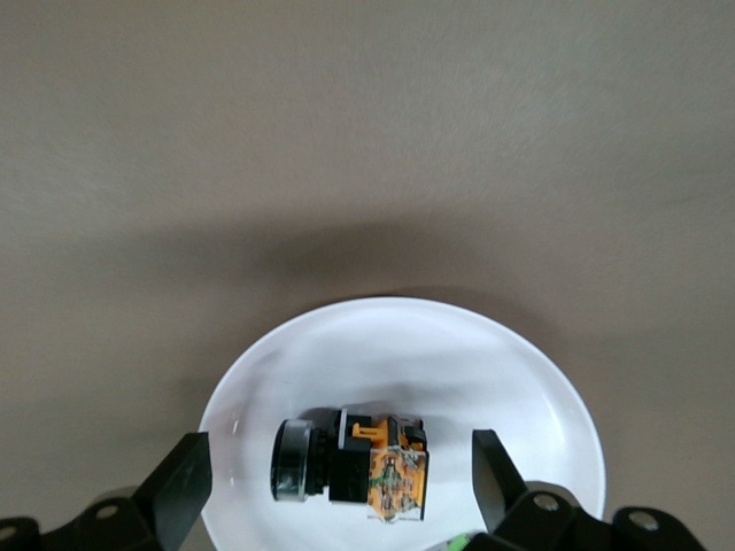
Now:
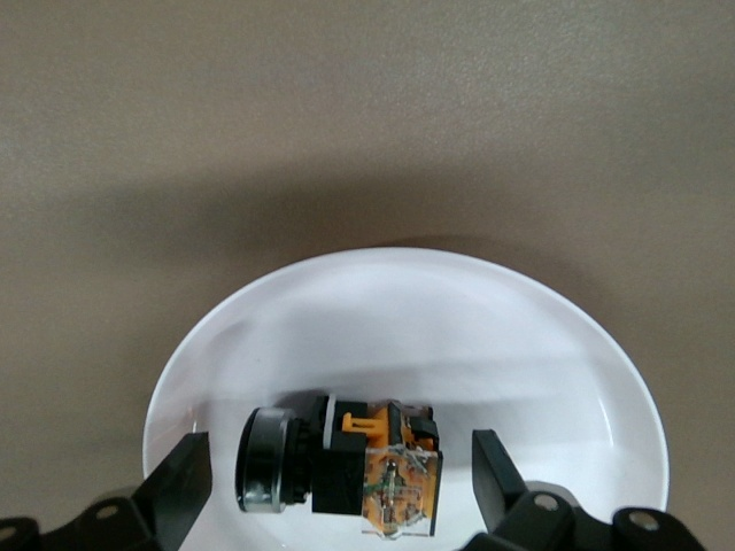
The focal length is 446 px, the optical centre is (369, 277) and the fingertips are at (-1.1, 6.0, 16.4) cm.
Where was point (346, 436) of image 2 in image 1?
[355, 440]
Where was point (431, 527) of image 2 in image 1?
[421, 513]
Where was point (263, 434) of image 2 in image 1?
[291, 440]
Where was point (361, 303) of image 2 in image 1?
[367, 338]
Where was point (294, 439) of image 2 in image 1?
[315, 443]
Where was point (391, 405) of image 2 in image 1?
[390, 418]
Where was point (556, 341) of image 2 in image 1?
[517, 369]
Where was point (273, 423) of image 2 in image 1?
[299, 431]
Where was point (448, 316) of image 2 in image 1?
[434, 348]
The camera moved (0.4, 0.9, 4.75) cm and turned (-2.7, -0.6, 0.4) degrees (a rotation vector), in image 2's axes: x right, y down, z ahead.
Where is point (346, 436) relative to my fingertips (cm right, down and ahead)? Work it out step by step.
Match in image 1: (355, 440)
Lens distortion: small
Corrected for the turn = (355, 440) rotated by (2.7, 0.6, -0.4) degrees = (361, 417)
Parallax in y = 417 - 436 = -19 px
Pixels from centre = 417 - 277 = 140 px
Depth = (focal length · move down - pixels from centre · move ahead) / parallax = (446 · 0.9 - 140 · 4.75) / (-19) = (401.4 - 665) / (-19) = -263.6 / (-19) = 13.9 cm
Right of the camera = (x - centre x) · depth / focal length = (346 - 369) · 13.9 / 446 = -0.7 cm
Down from the camera = (y - centre y) · depth / focal length = (436 - 277) · 13.9 / 446 = 5.0 cm
From the fingertips = (right, down, depth) - fingertips = (-0.7, 5.0, 13.9) - (-1.1, 6.0, 16.4) = (0.4, -1.0, -2.5) cm
Between the fingers? maybe
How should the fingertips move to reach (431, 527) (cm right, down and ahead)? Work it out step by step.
Match in image 1: (421, 513)
Lens distortion: small
Corrected for the turn = (421, 513) rotated by (2.7, 0.6, -0.4) degrees = (426, 487)
Parallax in y = 487 - 527 = -40 px
Pixels from centre = 487 - 277 = 210 px
Depth = (focal length · move down - pixels from centre · move ahead) / parallax = (446 · 0.9 - 210 · 4.75) / (-40) = (401.4 - 997.5) / (-40) = -596.1 / (-40) = 14.9 cm
Right of the camera ≈ 2.1 cm
Down from the camera ≈ 8.5 cm
From the fingertips = (right, down, depth) - fingertips = (2.1, 8.5, 14.9) - (-1.1, 6.0, 16.4) = (3.2, 2.5, -1.5) cm
Between the fingers? no
